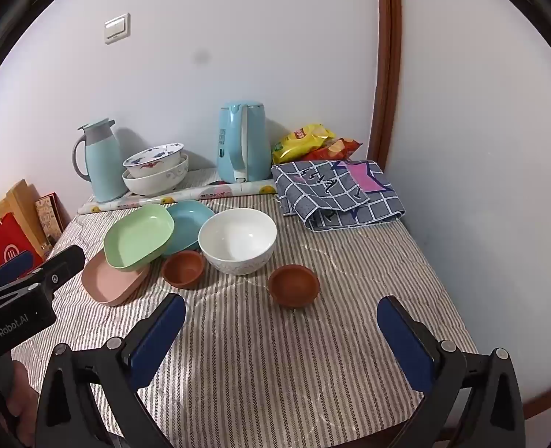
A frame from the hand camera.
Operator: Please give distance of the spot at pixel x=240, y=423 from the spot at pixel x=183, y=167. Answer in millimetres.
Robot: 543
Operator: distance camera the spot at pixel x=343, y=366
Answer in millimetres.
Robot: 231
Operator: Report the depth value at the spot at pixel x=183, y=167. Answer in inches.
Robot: 20.8
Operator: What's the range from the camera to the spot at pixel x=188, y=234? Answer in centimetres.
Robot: 42.1
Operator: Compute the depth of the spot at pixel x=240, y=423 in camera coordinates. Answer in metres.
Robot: 0.177
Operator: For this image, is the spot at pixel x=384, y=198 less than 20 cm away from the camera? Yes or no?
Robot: no
